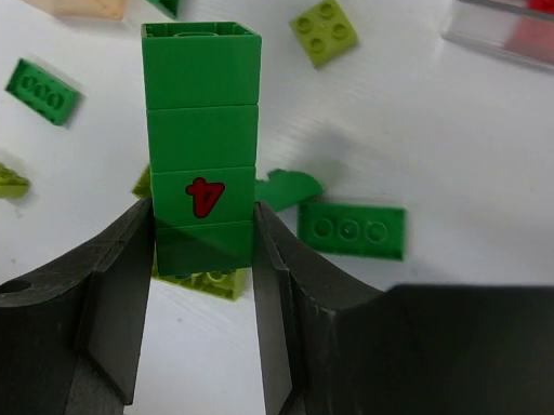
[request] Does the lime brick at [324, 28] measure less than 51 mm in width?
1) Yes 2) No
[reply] 1
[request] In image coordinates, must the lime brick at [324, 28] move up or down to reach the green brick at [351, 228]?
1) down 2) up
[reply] 1
